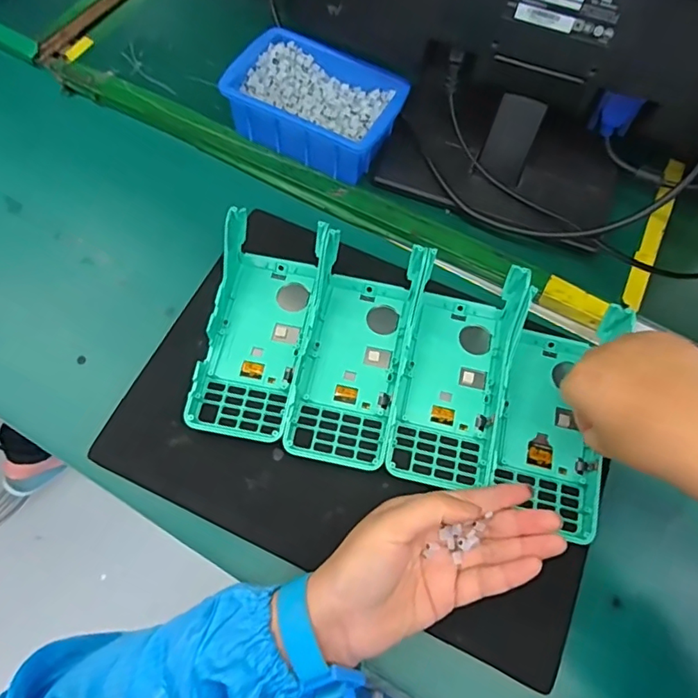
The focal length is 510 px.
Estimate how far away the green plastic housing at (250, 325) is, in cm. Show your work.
Opposite edges: (244, 208), (196, 429)
Real size ≈ 17.2 cm
Size in pixels = sqrt((244 - 196)^2 + (429 - 208)^2) = 226 px
Distance from the camera = focal length * real size / size in pixels = 510 * 17.2 / 226 = 38.8 cm
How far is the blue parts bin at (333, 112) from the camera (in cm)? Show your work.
Opposite edges: (229, 65), (387, 136)
Real size ≈ 16.0 cm
Size in pixels = sqrt((387 - 229)^2 + (136 - 65)^2) = 173 px
Distance from the camera = focal length * real size / size in pixels = 510 * 16.0 / 173 = 47.2 cm
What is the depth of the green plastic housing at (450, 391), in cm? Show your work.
Opposite edges: (512, 266), (458, 489)
Real size ≈ 16.8 cm
Size in pixels = sqrt((512 - 458)^2 + (489 - 266)^2) = 229 px
Distance from the camera = focal length * real size / size in pixels = 510 * 16.8 / 229 = 37.4 cm
